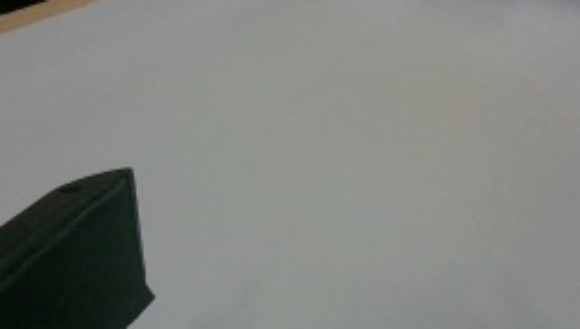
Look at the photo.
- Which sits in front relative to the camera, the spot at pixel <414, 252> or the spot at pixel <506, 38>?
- The spot at pixel <414, 252>.
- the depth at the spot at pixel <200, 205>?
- About 0.244 metres.
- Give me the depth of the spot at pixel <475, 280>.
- About 0.197 metres.
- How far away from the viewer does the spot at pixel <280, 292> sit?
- About 0.200 metres.
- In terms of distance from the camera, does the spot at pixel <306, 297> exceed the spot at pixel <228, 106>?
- No.
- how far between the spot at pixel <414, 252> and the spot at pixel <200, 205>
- About 0.101 metres.
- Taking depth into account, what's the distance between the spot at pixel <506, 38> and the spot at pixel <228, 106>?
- About 0.220 metres.
